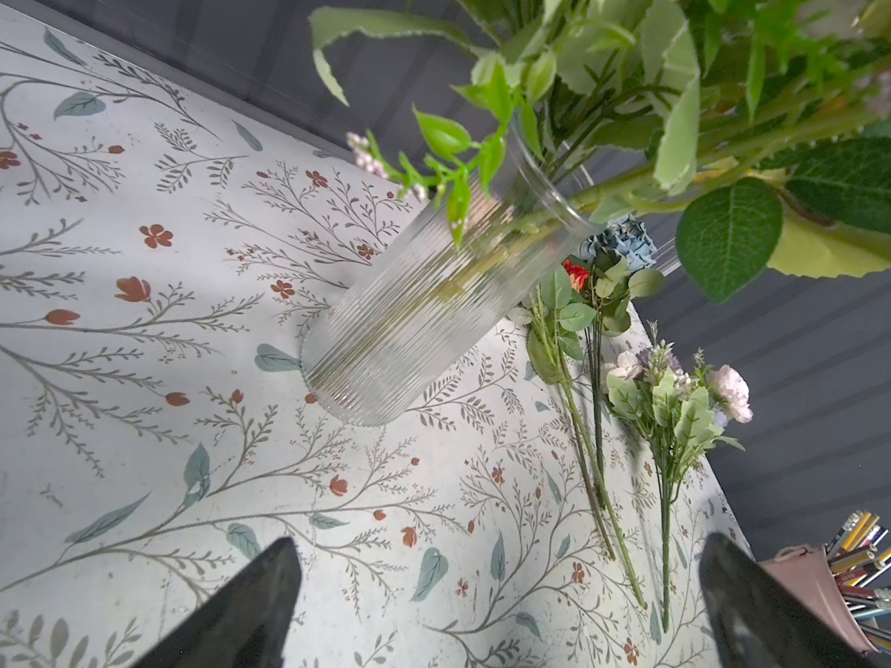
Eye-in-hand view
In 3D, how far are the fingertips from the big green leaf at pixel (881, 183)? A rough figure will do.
Approximately 0.14 m.
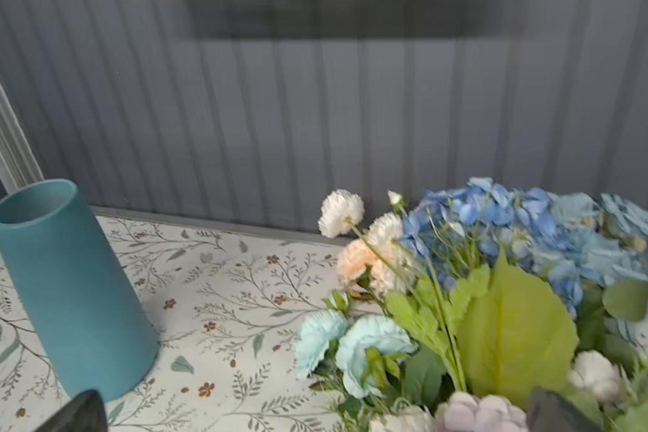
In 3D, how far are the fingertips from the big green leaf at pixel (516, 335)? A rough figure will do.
Approximately 0.31 m.
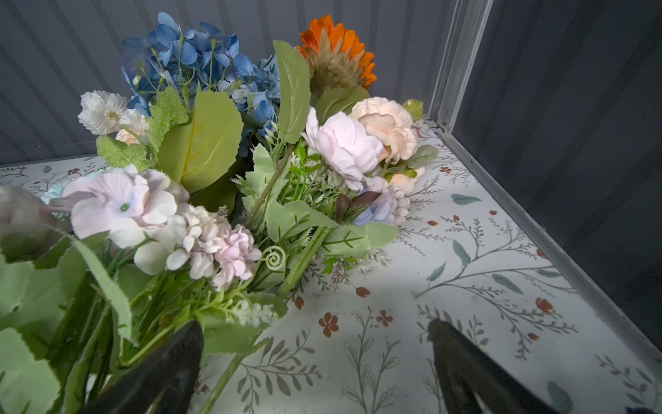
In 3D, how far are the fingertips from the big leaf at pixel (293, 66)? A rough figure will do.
Approximately 0.19 m.
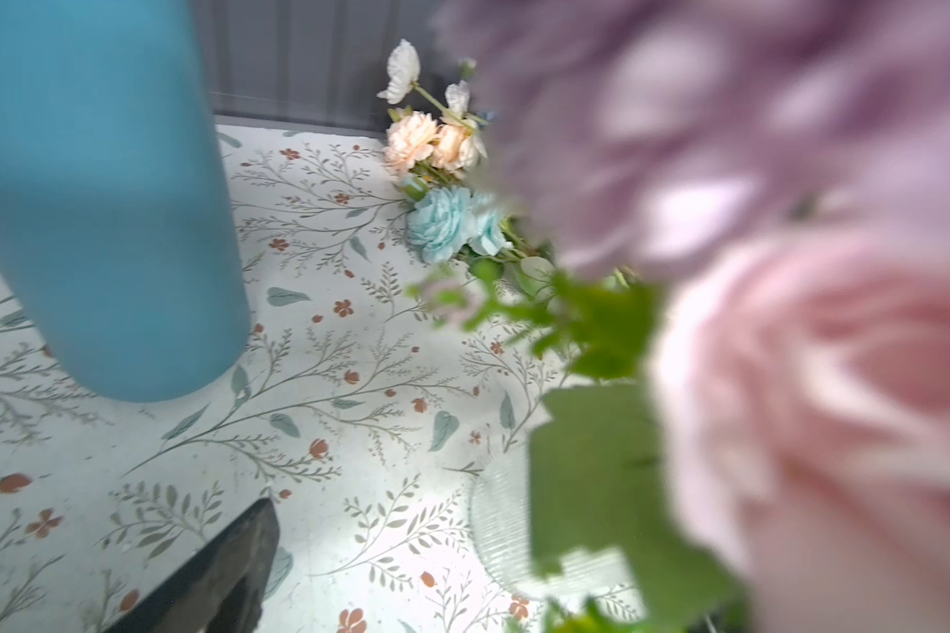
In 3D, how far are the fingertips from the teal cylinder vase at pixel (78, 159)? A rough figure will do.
Approximately 0.15 m.
